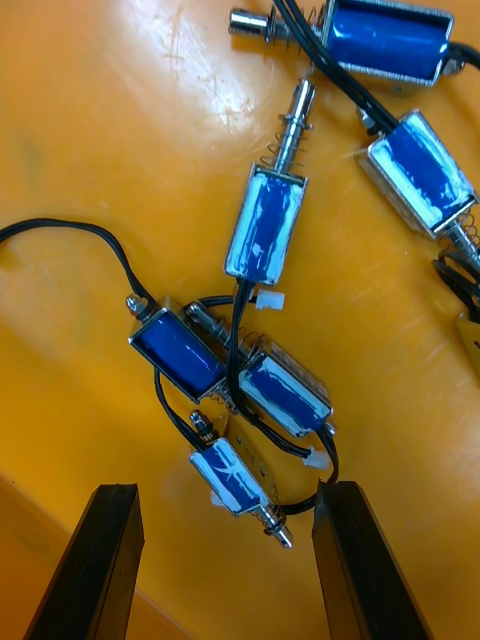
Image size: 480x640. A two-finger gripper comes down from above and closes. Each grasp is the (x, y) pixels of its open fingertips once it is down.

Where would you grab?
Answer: [[142, 446], [323, 320]]

